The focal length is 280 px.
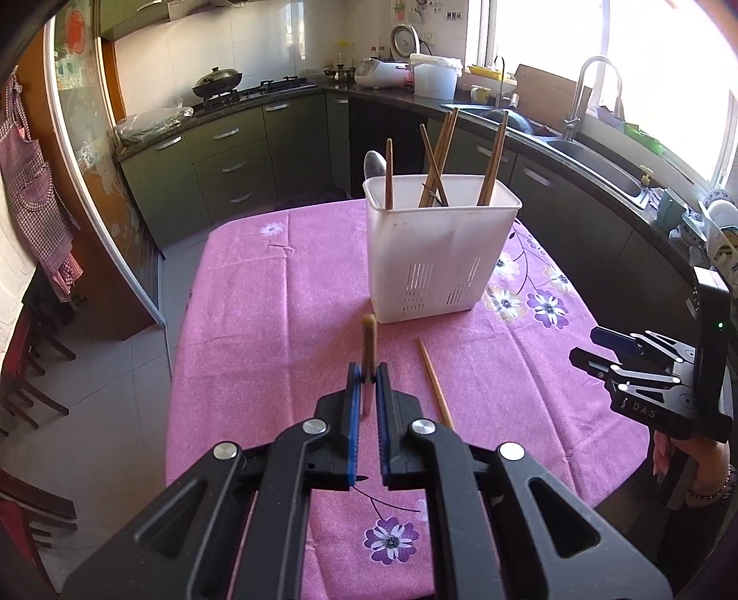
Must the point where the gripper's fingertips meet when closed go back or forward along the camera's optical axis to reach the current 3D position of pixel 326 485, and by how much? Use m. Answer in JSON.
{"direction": "back", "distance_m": 0.065}

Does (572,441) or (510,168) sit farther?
(510,168)

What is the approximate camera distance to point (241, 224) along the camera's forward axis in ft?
1.573

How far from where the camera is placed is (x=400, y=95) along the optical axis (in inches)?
40.36

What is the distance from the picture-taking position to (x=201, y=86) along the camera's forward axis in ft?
3.491

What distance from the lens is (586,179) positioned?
0.509 m

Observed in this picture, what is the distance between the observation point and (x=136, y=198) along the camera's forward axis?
114.2 centimetres

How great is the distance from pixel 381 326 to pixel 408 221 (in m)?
0.148

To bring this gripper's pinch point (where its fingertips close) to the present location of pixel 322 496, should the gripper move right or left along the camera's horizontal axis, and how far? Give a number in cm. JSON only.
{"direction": "left", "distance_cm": 4.0}

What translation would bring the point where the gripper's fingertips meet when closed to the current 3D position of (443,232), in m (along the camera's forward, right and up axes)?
(0.104, 0.067, 0.096)

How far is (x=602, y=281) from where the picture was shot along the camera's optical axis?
59.1 cm

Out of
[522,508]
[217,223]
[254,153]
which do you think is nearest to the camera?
[522,508]

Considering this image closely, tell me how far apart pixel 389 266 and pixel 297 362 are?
5.70 inches

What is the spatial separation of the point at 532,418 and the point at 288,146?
180.4 cm

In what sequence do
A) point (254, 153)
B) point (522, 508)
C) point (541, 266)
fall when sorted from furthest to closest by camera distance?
point (254, 153) > point (541, 266) > point (522, 508)

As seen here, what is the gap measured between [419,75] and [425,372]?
1290 mm

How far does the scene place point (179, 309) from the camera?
1259mm

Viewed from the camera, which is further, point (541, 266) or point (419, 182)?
point (541, 266)

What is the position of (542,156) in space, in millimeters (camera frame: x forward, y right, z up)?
(595, 486, 402)

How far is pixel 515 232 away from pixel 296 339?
41.9cm

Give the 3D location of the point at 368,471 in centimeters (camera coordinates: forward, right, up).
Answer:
(22.8, 0.2, -15.4)

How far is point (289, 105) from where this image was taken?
1322 mm

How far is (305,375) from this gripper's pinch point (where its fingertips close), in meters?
0.179

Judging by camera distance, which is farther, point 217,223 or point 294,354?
point 217,223

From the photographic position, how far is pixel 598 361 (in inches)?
6.80

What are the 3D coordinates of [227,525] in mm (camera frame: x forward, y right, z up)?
(46, -34, -54)
